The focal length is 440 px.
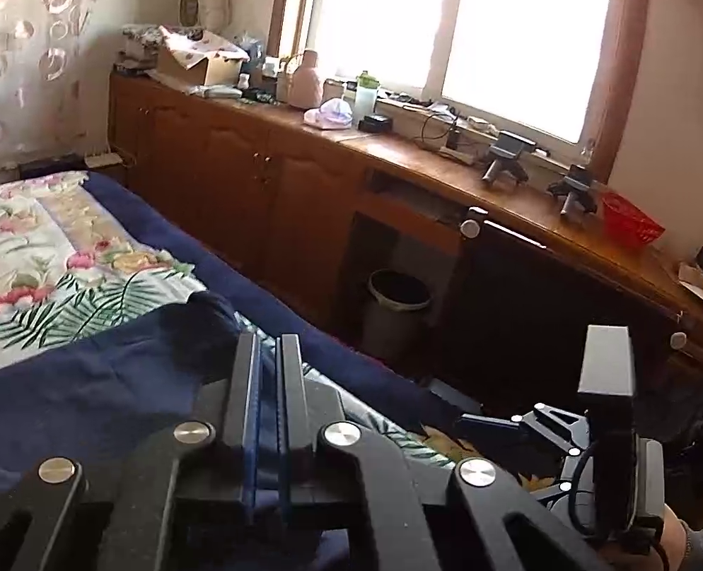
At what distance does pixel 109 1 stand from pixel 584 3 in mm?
2082

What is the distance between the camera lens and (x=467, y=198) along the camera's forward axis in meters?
1.17

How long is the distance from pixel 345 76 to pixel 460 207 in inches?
30.26

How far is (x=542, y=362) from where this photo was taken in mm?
768

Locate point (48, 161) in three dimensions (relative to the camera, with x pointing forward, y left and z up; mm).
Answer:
(1640, 1413, 571)

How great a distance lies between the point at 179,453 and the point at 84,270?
0.96m

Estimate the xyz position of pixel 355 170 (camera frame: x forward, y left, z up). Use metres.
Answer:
(1.328, -0.017, 0.354)

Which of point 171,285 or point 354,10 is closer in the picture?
point 171,285

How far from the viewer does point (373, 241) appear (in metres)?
1.55

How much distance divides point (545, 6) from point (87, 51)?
2.02m

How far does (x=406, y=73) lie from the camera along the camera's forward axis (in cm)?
160.0

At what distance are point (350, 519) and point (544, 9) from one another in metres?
1.72

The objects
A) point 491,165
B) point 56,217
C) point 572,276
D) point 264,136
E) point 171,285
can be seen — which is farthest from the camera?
point 264,136

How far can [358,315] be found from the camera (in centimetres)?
168.8

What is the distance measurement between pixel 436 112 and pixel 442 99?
4.65 inches

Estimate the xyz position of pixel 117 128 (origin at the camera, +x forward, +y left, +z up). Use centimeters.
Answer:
(186.6, 116.1, 78.7)

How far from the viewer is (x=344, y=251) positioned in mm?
1457

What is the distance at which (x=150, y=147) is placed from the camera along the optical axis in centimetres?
178.0

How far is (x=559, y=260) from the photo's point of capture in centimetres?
64.0

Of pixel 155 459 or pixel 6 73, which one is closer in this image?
pixel 155 459

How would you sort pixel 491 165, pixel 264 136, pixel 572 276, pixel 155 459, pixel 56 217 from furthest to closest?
pixel 264 136 > pixel 491 165 > pixel 56 217 > pixel 572 276 > pixel 155 459

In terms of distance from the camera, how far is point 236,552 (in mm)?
223

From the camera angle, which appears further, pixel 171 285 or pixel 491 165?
pixel 491 165
